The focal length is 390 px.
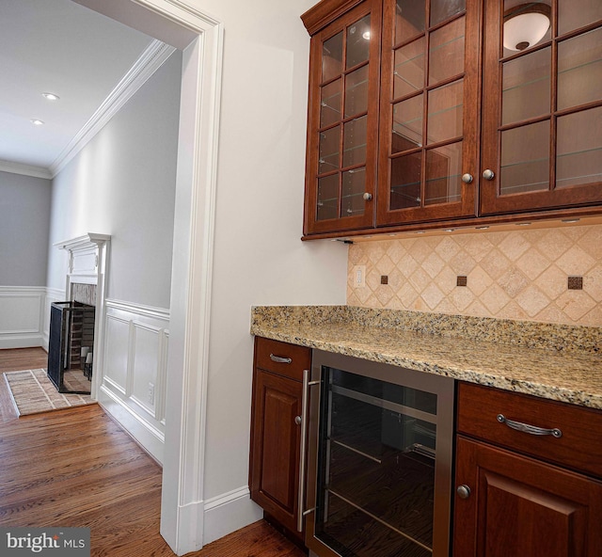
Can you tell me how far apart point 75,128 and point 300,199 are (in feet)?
12.1

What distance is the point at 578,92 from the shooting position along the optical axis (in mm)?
1177

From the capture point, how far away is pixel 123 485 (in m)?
2.16

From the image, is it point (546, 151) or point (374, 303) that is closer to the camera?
point (546, 151)

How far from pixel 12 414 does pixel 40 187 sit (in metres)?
4.22

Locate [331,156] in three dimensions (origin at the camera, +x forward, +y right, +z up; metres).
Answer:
(1.92, 0.15, 0.60)

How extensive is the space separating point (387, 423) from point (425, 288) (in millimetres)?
782

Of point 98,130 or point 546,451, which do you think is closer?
point 546,451

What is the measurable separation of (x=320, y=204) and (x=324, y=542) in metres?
1.45

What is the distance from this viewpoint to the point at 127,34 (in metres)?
2.62

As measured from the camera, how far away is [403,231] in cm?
161

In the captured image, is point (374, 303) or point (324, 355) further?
point (374, 303)

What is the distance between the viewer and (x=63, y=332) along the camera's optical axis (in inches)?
152

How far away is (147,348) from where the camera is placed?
2.71m

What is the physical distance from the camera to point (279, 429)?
1642 millimetres

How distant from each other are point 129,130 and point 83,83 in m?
0.65

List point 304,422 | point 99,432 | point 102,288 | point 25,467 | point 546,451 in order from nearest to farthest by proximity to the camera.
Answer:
point 546,451 → point 304,422 → point 25,467 → point 99,432 → point 102,288

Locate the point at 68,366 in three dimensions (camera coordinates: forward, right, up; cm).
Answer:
(405, -242, -91)

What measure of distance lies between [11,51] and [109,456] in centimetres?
299

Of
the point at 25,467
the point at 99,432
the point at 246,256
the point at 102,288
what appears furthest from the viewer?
the point at 102,288

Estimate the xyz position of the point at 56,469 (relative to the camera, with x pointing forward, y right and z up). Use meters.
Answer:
(2.28, -1.43, -1.12)

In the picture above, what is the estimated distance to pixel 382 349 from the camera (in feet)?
4.31

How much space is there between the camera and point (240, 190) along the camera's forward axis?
1.78 metres
